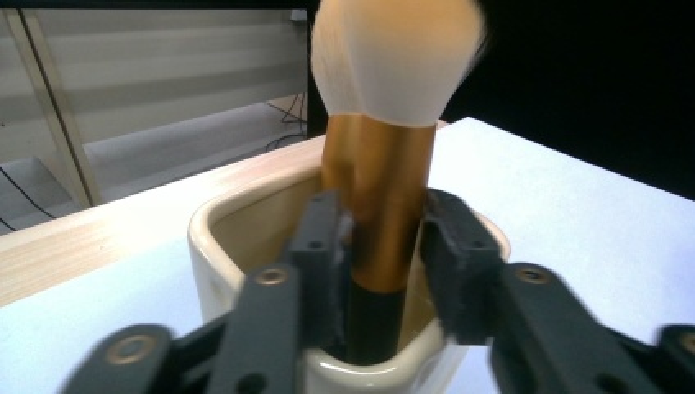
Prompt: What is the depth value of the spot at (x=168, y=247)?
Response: About 24.3 cm.

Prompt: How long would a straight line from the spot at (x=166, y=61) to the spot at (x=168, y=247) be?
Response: About 118.2 cm.

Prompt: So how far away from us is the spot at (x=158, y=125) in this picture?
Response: About 127.5 cm.

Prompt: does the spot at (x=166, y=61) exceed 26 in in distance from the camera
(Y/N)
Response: Y.

